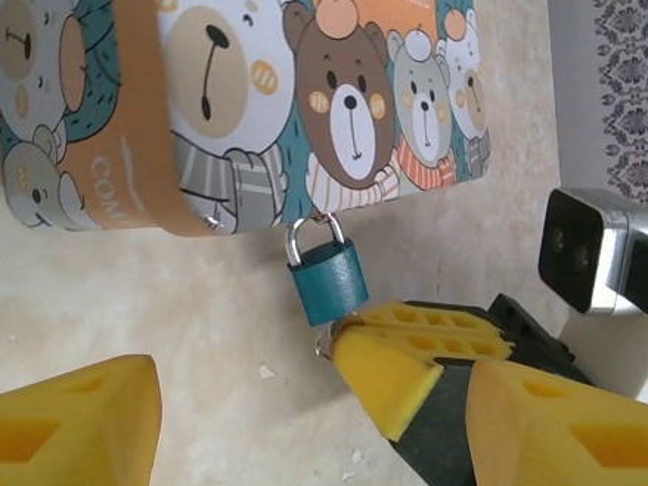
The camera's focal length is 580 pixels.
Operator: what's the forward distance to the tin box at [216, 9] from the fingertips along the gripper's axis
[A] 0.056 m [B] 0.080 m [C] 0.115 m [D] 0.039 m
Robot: A
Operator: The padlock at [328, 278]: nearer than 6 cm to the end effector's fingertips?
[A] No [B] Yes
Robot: A
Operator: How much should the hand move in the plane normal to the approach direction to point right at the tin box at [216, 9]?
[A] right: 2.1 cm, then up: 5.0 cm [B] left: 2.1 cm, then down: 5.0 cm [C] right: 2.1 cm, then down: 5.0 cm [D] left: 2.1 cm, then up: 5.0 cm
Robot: D
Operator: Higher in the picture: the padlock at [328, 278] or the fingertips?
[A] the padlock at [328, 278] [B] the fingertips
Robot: A
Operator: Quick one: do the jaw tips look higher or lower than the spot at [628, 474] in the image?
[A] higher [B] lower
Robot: A
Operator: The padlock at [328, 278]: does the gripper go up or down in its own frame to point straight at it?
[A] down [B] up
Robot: A
